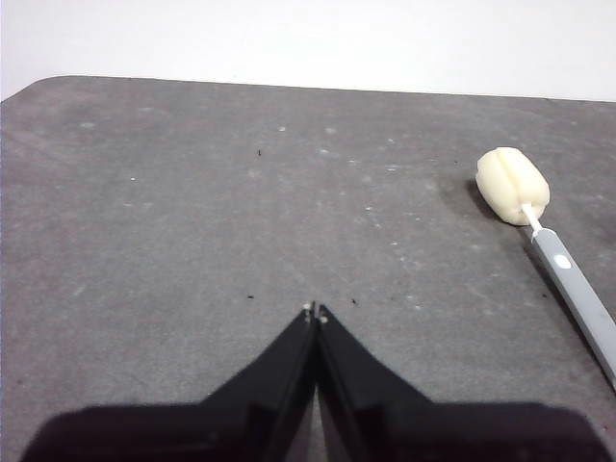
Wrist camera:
Q: How far off is point (393, 219) from whoever took this picture? Reply in plain English.
A: That's 40.3 cm.
Q: Estimate how far point (582, 177) lies from point (311, 312) in the physical scene. Reply in plain English.
A: Around 50.5 cm, point to point.
Q: I need to know which of point (358, 367) and point (365, 425) is farther from the camera. Reply in plain English.
A: My answer is point (358, 367).
